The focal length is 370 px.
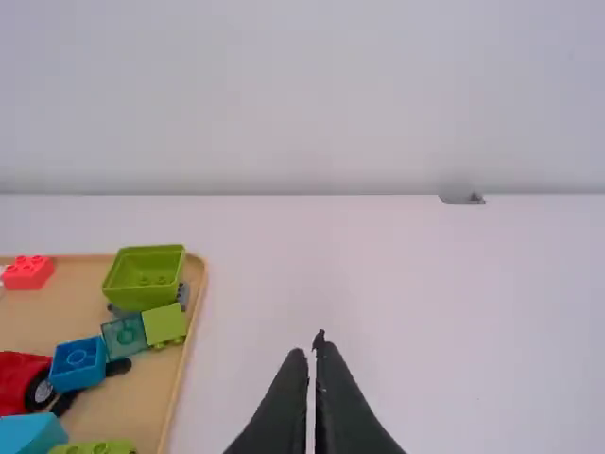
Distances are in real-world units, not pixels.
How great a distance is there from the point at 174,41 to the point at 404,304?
431mm

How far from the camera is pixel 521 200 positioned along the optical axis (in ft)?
1.853

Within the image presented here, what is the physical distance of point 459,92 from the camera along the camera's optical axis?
0.524m

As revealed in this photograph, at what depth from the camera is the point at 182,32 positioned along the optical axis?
1.539 ft

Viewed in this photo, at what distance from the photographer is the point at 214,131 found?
54.1cm

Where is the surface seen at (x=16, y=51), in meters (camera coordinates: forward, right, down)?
(0.474, -0.381, -0.232)

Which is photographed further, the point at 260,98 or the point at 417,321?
the point at 260,98

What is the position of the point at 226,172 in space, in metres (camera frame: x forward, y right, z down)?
(0.577, -0.132, -0.091)

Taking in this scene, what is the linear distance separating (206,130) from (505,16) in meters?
0.431

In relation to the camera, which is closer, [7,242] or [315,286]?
[315,286]

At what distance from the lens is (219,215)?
0.515 meters

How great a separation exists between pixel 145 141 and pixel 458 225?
0.466 meters

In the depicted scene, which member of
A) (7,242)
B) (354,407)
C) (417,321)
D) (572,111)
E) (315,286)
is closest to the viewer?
(354,407)

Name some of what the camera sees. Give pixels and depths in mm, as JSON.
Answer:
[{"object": "green bin-shaped block", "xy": [145, 272], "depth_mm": 368}]

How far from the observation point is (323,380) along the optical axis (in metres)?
0.072

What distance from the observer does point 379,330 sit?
34.5 cm

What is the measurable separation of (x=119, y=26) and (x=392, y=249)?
0.444 meters

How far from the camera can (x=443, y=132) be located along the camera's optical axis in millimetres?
555
